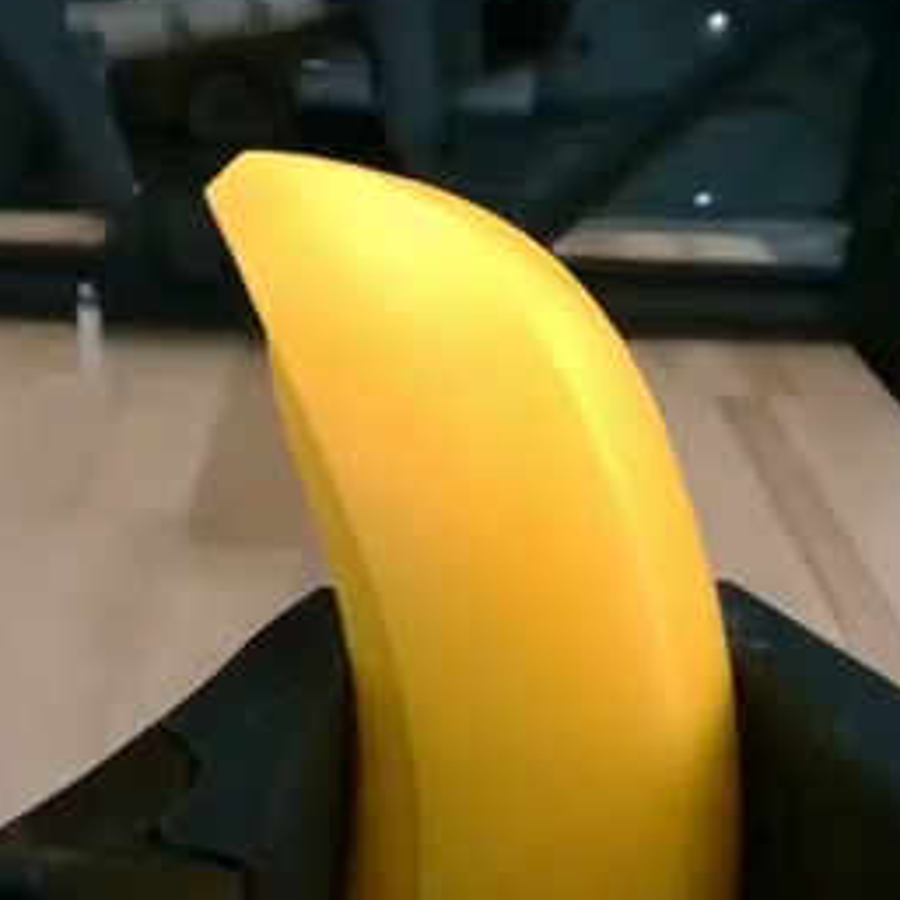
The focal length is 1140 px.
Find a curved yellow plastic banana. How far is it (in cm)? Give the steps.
Location: (541, 677)
Edge pixels: (348, 624), (709, 577)
Size in the image = √((709 - 348)² + (624 - 577)²) = 364 px
True size ≈ 2.7 cm
Distance = focal length · true size / size in the image = 1140 · 2.7 / 364 = 8.5 cm
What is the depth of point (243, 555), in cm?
41.8
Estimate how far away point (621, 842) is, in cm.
7.8
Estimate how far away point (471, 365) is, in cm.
8.3
